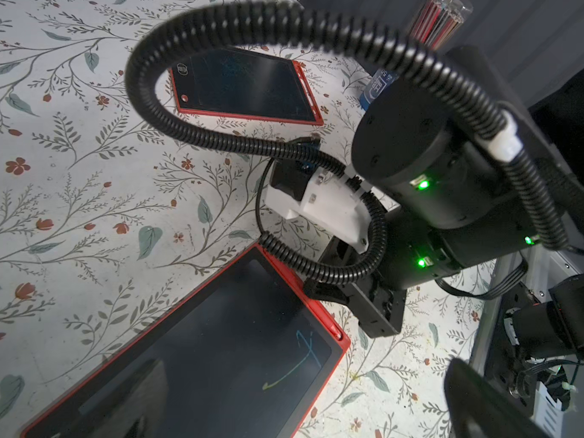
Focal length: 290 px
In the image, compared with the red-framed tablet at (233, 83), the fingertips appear lower.
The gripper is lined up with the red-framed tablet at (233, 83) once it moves 10.2 cm to the left and 5.1 cm up.
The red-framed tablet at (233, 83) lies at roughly 42.3 cm from the camera.
